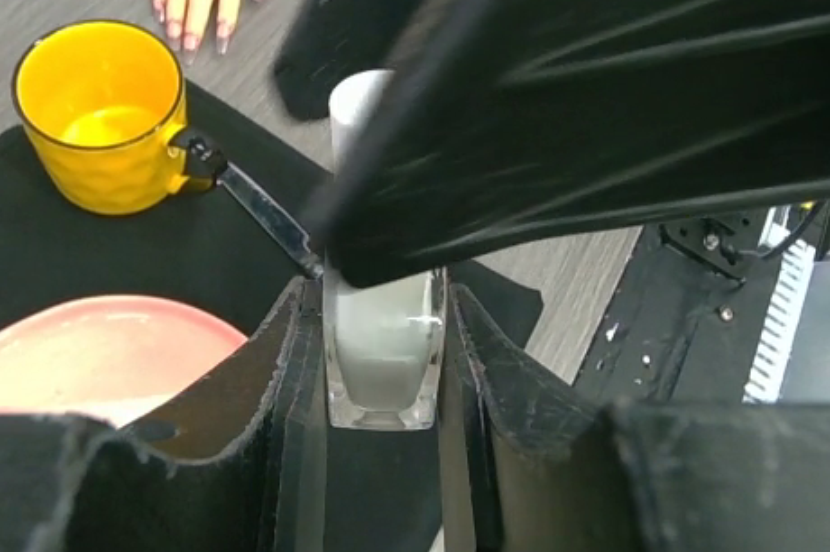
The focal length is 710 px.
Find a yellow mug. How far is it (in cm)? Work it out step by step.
Pixel: (98, 87)
Edge pixels: (69, 26), (152, 205)
Size in the image = √((152 − 69)² + (205 − 26)²) = 197 px
Actual size ≈ 11.1 cm
Distance = focal length × actual size ÷ size in the image = 710 × 11.1 ÷ 197 = 40.0 cm
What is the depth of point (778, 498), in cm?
3.1
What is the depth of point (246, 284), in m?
0.43
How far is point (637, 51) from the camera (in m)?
0.08
